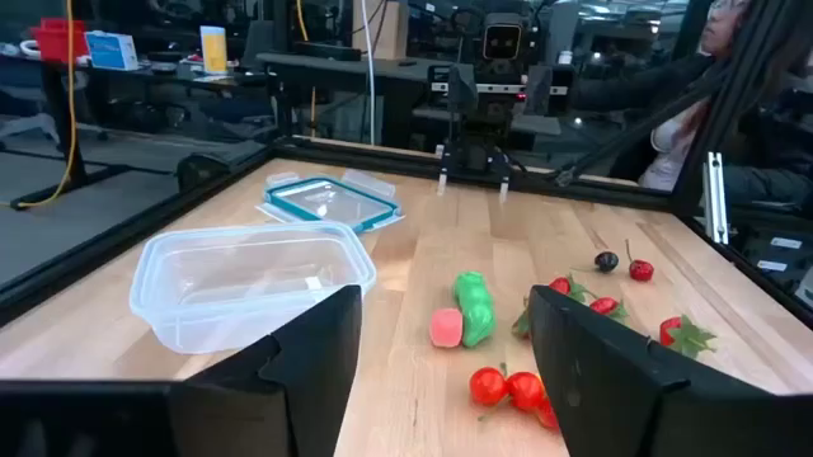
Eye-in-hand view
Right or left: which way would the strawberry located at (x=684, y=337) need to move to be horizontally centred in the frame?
left
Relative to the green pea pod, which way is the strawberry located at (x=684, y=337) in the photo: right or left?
right
